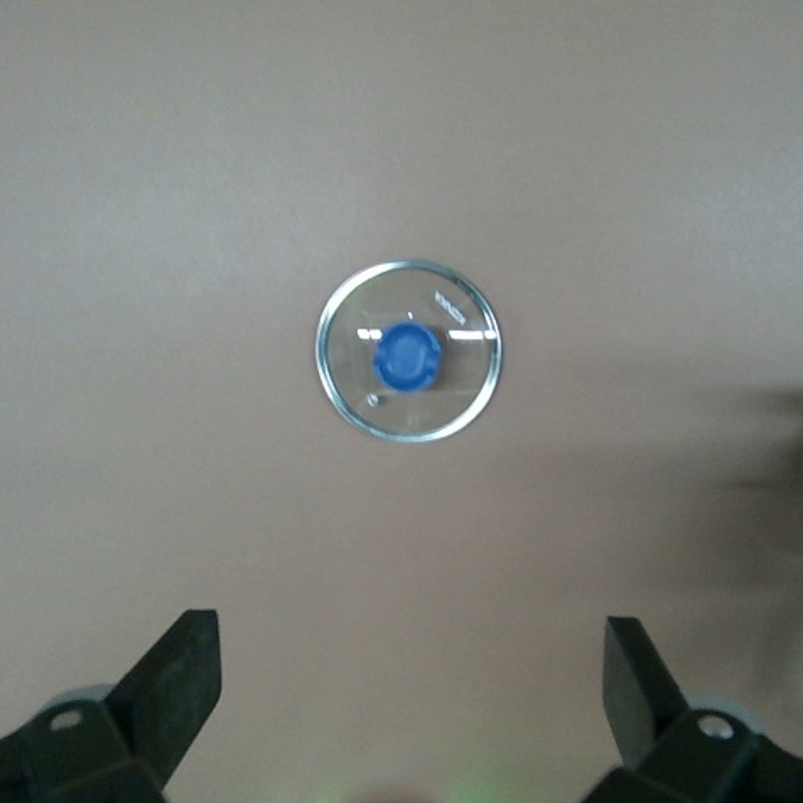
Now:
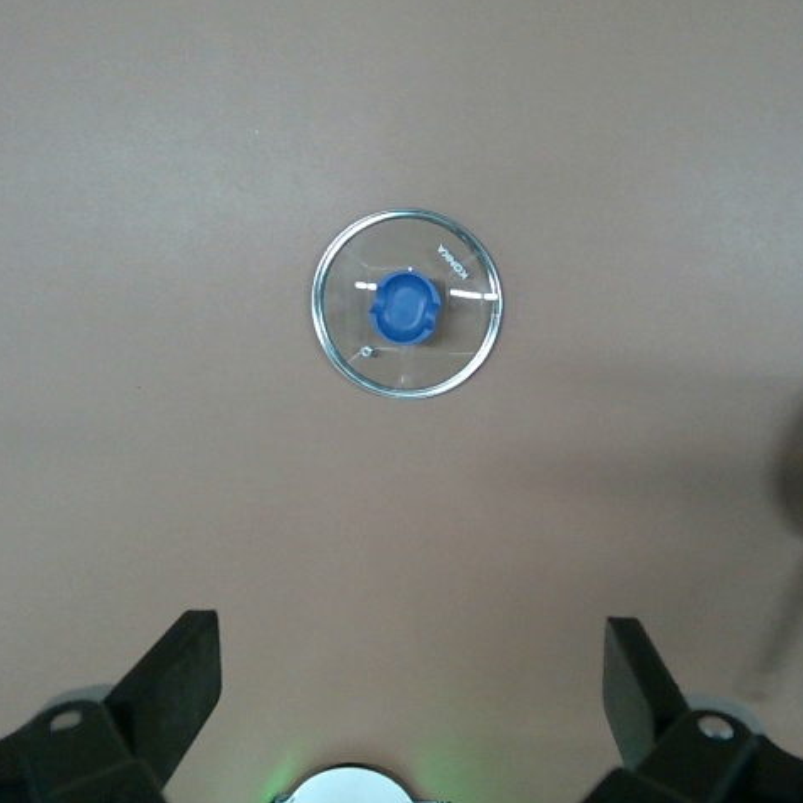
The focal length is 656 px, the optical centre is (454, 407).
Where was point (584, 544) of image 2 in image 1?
[600, 572]
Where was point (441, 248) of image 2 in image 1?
[437, 295]
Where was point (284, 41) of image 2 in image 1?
[274, 110]
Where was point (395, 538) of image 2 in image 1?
[413, 579]
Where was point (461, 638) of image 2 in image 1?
[485, 673]
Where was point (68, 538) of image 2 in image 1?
[95, 600]
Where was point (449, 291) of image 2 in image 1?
[449, 334]
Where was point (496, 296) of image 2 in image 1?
[495, 334]
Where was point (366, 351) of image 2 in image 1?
[373, 400]
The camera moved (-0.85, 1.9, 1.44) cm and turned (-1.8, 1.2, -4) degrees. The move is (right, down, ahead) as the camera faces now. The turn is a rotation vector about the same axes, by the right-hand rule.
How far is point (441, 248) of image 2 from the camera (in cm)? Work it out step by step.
In image 1: (437, 295)
Lens distortion: small
With the camera's turn undone = (437, 295) rotated by (1.8, -1.2, 4) degrees = (432, 272)
Parallax in y = 272 − 248 = 24 px
Pixels from centre = 272 − 407 = -135 px
Depth = (focal length × move down − pixels from centre × move ahead) / parallax = (656 × 1.9 − (-135) × 1.44) / 24 = (1246.4 − (-194.4)) / 24 = 1440.8 / 24 = 60.0 cm
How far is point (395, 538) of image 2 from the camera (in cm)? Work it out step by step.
In image 1: (413, 579)
Lens distortion: small
With the camera's turn undone = (413, 579) rotated by (1.8, -1.2, 4) degrees = (388, 554)
Parallax in y = 554 − 538 = 16 px
Pixels from centre = 554 − 407 = 147 px
Depth = (focal length × move down − pixels from centre × move ahead) / parallax = (656 × 1.9 − 147 × 1.44) / 16 = (1246.4 − 211.68) / 16 = 1034.72 / 16 = 64.7 cm
